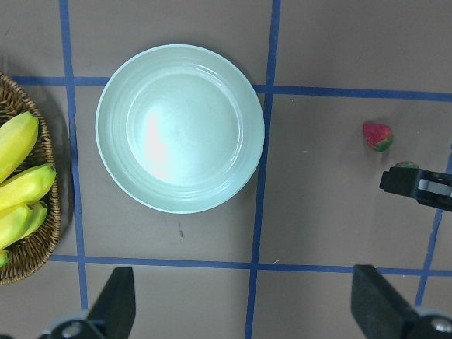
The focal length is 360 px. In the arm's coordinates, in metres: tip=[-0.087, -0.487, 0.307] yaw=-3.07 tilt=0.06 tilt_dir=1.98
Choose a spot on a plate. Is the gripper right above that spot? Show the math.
Plate: at (180, 120)
Going straight down, the gripper lands at: (226, 153)
Gap right in the image ≈ -0.055 m
Gap up in the image ≈ 0.041 m
Image right, in the arm's axes = (cos(yaw), sin(yaw)) = (cos(-3.07), sin(-3.07)) = (-0.997, -0.072)
Image up, in the arm's axes = (-sin(yaw), cos(yaw)) = (0.072, -0.997)
Move = gap right * image right + gap up * image up = -0.055 * (-0.997, -0.072) + 0.041 * (0.072, -0.997) = (0.058, -0.037) m
Target = tip + move = (-0.087, -0.487) + (0.058, -0.037) = (-0.029, -0.524) m
Length of the move = sqrt(0.058^2 + (-0.037)^2) = 0.069 m
Lined up (within 0.02 m)? 0.069 >= 0.02, so no
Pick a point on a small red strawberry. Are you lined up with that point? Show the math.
Small red strawberry: at (378, 135)
Going straight down, the gripper lands at: (226, 153)
Gap right in the image ≈ 0.176 m
Gap up in the image ≈ 0.021 m
Image right, in the arm's axes = (cos(yaw), sin(yaw)) = (cos(-3.07), sin(-3.07)) = (-0.997, -0.072)
Image up, in the arm's axes = (-sin(yaw), cos(yaw)) = (0.072, -0.997)
Move = gap right * image right + gap up * image up = 0.176 * (-0.997, -0.072) + 0.021 * (0.072, -0.997) = (-0.174, -0.034) m
Target = tip + move = (-0.087, -0.487) + (-0.174, -0.034) = (-0.261, -0.521) m
Length of the move = sqrt((-0.174)^2 + (-0.034)^2) = 0.177 m
Lined up (within 0.02 m)? 0.177 >= 0.02, so no
